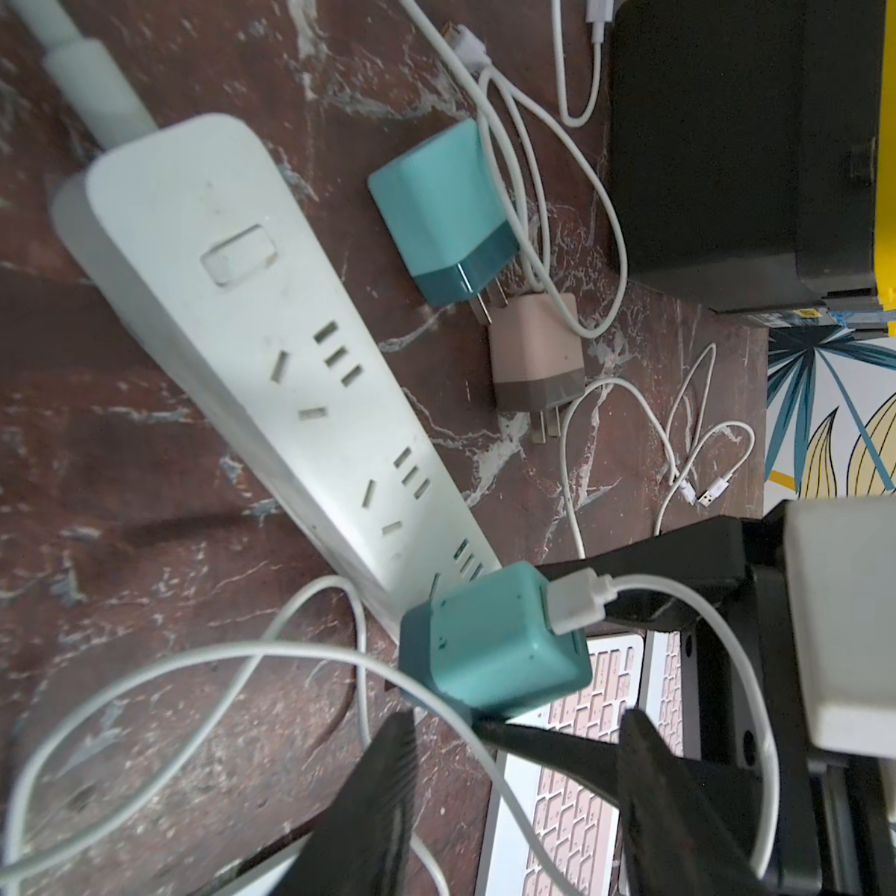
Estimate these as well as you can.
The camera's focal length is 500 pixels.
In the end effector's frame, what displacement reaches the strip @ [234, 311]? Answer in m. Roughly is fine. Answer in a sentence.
For the tool tip to get to the strip @ [234, 311], move it 0.06 m left, 0.06 m up and 0.05 m forward.

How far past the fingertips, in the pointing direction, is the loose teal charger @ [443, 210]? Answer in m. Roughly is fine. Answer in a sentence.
Looking down the gripper's axis, the fingertips are behind the loose teal charger @ [443, 210] by 0.11 m.

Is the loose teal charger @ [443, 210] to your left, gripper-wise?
Yes.

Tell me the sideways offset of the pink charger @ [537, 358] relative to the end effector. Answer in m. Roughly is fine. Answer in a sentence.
The horizontal offset in the image from the tool tip to the pink charger @ [537, 358] is 0.01 m right.

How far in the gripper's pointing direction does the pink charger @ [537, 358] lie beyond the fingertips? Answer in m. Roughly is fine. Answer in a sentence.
Moving straight along its axis, the tool tip reaches the level of the pink charger @ [537, 358] after 0.14 m.

